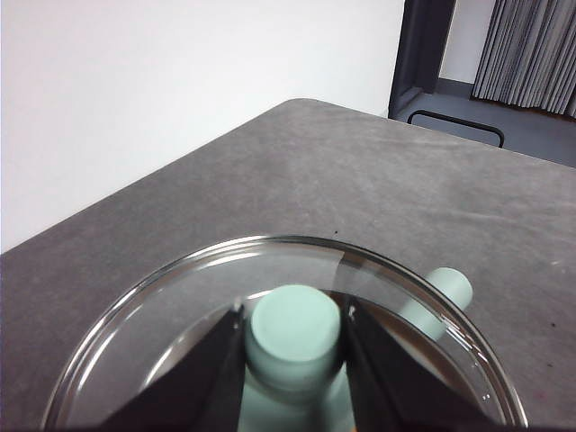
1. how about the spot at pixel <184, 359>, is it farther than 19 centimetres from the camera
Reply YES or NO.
NO
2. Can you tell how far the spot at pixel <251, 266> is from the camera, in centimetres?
18.6 centimetres
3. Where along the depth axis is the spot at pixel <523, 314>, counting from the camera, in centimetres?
41.5 centimetres
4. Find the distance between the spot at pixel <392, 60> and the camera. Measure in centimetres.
131.1 centimetres
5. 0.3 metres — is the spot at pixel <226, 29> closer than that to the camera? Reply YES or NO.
NO
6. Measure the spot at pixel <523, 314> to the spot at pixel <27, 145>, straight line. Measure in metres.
0.547 metres
